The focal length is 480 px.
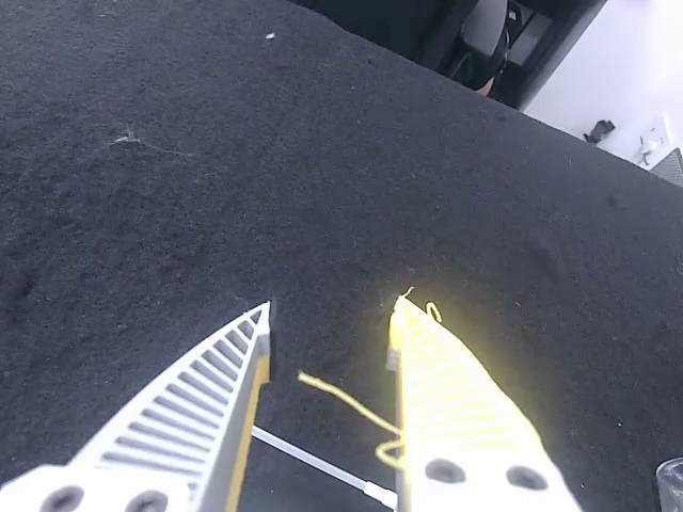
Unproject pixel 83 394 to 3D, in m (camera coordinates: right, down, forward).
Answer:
(-0.102, 0.058, 0.201)

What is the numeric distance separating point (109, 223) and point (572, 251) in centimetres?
30.7

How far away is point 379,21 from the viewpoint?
27.50 inches

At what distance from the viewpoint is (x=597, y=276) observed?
0.339 metres

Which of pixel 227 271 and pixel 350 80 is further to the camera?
pixel 350 80

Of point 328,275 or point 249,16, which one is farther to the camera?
point 249,16

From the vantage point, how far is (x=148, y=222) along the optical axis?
0.263 meters

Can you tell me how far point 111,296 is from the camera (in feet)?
0.757

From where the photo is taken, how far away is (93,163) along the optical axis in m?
0.285

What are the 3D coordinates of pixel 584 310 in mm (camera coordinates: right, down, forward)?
(162, 37, 312)

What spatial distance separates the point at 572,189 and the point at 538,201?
0.048 metres

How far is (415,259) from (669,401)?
16.6 cm

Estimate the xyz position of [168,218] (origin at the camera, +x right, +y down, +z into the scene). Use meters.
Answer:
(-0.090, -0.019, 0.269)

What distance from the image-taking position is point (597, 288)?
0.331 m

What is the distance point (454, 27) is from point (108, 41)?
0.528 metres

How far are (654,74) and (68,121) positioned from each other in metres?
1.681

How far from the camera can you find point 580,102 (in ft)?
5.385

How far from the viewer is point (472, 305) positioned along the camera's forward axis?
287 mm

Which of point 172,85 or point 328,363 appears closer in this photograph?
point 328,363

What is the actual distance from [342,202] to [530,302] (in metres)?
0.134

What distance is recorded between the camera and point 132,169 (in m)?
0.287
